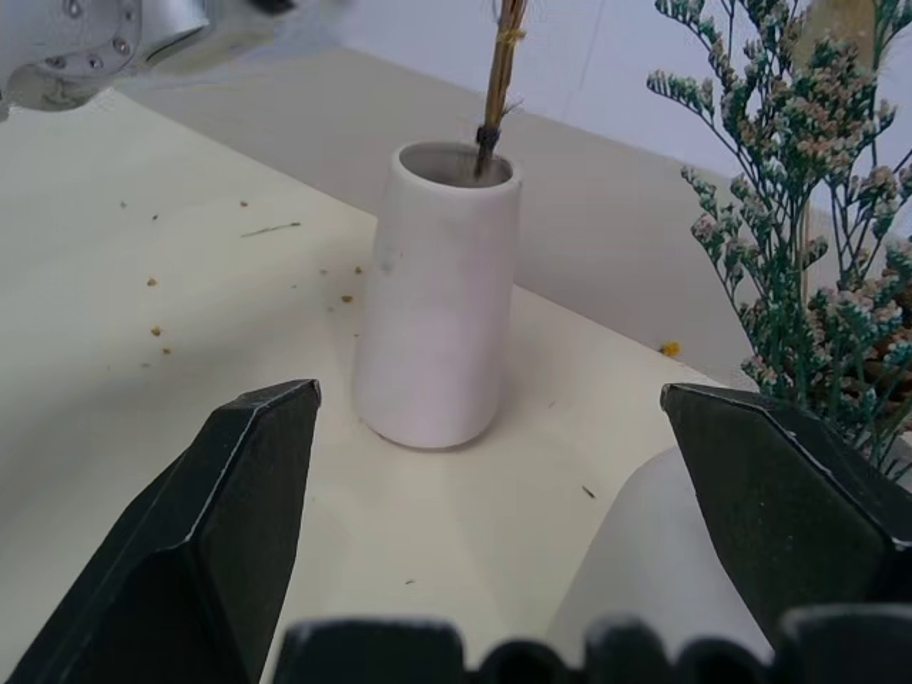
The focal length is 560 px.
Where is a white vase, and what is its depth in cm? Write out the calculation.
Position in the image: (432, 345)
Opposite edges: (419, 446), (457, 145)
Apparent size = sqrt((457 - 419)^2 + (446 - 145)^2) = 303 px
Physical size ≈ 14.9 cm
Distance from the camera = focal length * physical size / apparent size = 560 * 14.9 / 303 = 27.5 cm
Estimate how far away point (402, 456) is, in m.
0.29
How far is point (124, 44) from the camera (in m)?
0.20
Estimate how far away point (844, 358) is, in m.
0.12
